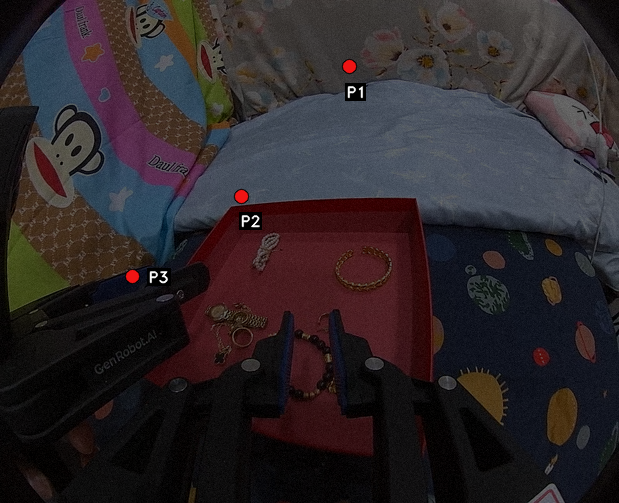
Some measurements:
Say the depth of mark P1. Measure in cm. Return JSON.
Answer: {"answer_cm": 71.4}
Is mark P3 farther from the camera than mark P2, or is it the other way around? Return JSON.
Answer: {"answer": "mark P2"}
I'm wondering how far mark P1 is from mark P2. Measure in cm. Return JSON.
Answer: {"answer_cm": 80.9}
